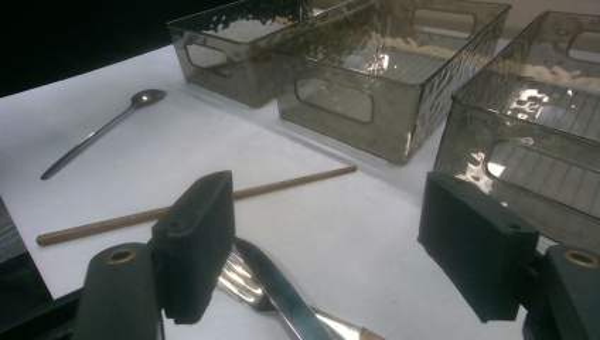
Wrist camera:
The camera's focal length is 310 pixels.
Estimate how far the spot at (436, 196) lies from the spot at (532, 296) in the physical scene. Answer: The distance separating the spot at (532, 296) and the spot at (436, 196) is roughly 0.034 metres.
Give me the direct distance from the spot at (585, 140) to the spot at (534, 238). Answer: The distance of the spot at (585, 140) from the spot at (534, 238) is about 0.137 metres.
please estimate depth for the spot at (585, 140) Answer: The camera sees the spot at (585, 140) at a depth of 0.158 metres.
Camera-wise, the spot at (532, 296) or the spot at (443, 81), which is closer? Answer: Between the spot at (532, 296) and the spot at (443, 81), the one that comes first in depth is the spot at (532, 296).
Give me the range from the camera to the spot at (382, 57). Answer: Measured from the camera, the spot at (382, 57) is 0.449 metres away.
